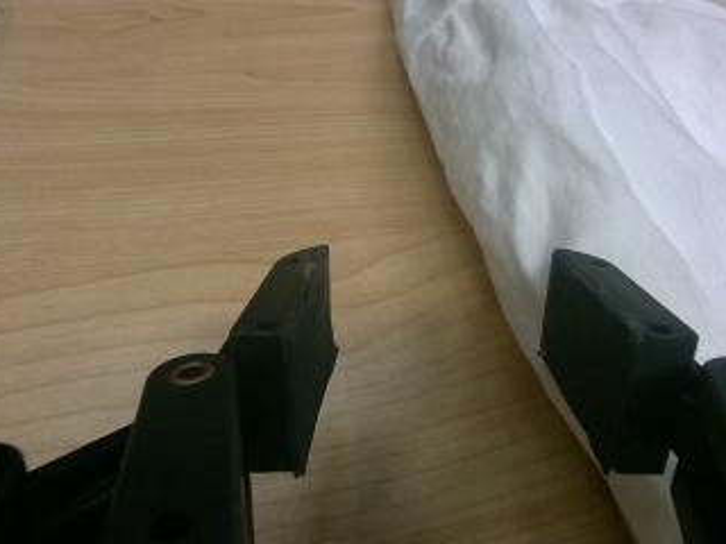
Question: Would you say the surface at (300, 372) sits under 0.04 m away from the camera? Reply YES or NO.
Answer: NO.

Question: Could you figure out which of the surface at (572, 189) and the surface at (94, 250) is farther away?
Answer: surface at (94, 250)

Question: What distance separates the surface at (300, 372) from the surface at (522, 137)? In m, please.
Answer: 0.108

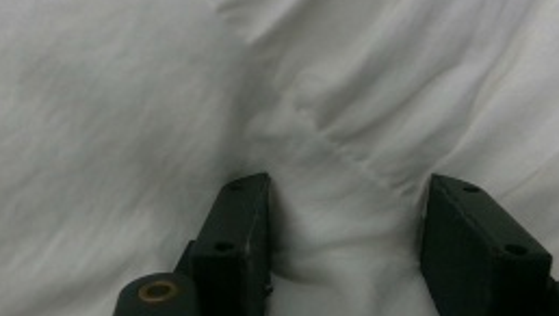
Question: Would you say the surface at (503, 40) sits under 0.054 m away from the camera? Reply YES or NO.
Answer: NO.

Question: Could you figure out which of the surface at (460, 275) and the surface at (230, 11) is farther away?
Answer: surface at (230, 11)

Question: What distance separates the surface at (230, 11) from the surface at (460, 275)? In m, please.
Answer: 0.084

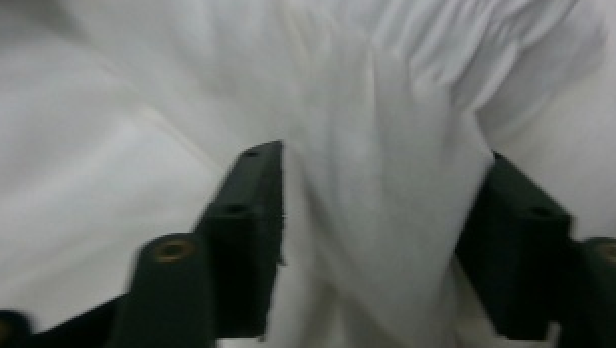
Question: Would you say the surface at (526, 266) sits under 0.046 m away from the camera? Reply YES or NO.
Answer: NO.

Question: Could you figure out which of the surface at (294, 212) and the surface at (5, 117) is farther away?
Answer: surface at (5, 117)

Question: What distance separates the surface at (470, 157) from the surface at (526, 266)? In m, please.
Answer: 0.028

